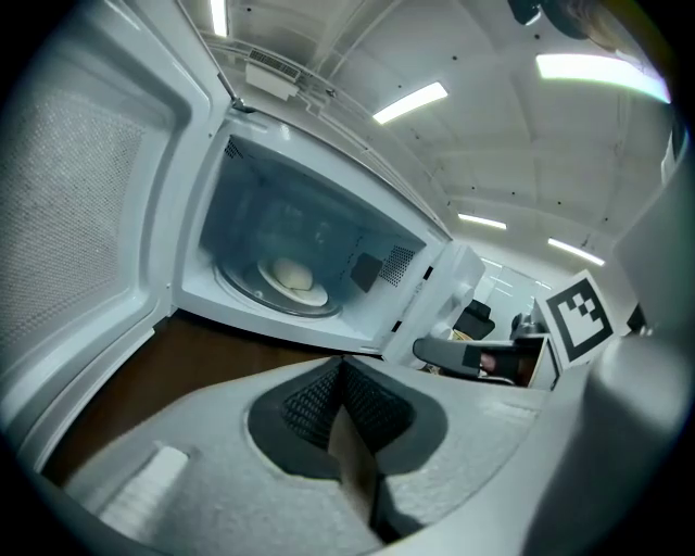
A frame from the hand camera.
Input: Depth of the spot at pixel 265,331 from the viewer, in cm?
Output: 19.5
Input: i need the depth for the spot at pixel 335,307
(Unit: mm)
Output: 304
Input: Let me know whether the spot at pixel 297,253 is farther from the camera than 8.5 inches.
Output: yes
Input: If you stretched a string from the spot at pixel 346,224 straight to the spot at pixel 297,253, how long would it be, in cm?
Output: 16.0
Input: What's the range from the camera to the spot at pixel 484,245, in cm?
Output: 378.5
